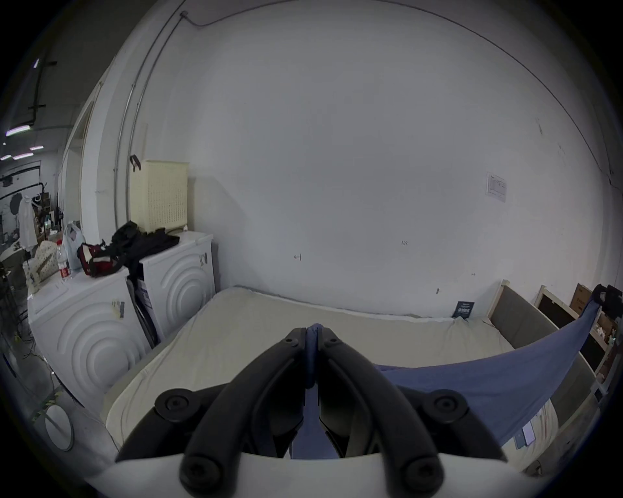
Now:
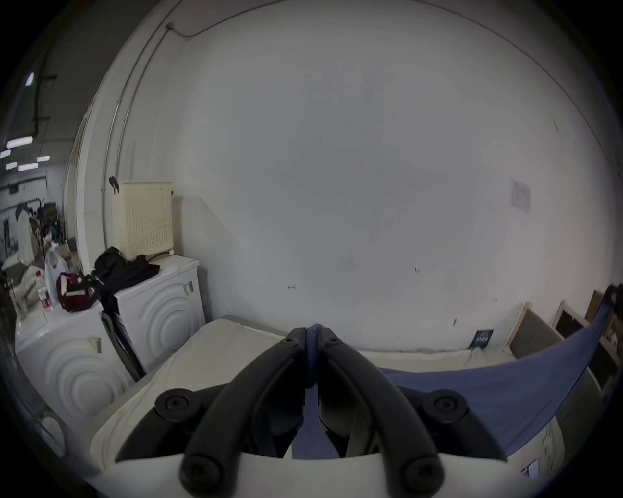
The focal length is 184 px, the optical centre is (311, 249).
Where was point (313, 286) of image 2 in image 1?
[317, 255]
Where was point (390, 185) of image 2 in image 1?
[382, 173]
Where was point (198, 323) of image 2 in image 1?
[210, 293]
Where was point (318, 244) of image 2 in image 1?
[322, 220]
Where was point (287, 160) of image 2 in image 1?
[297, 149]
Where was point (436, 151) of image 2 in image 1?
[422, 147]
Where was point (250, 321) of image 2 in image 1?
[257, 290]
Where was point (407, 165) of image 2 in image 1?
[397, 157]
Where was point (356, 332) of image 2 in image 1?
[353, 297]
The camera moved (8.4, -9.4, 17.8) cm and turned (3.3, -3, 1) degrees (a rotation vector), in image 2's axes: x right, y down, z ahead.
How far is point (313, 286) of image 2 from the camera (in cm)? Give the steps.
Match in image 1: (317, 255)
Lens distortion: small
With the camera's turn undone = (317, 255) rotated by (-3.3, 3, -1) degrees = (327, 265)
Parallax in y = 265 - 286 = -21 px
Pixels from centre = 265 - 249 = 16 px
Depth = (focal length · move down - pixels from centre · move ahead) / parallax = (184 · (-9.4) - 16 · 17.8) / (-21) = (-1729.6 - 284.8) / (-21) = -2014.4 / (-21) = 95.9 cm
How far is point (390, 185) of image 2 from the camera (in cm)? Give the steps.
Match in image 1: (382, 173)
Lens distortion: too large to triangulate
Estimated depth ≈ 77.3 cm
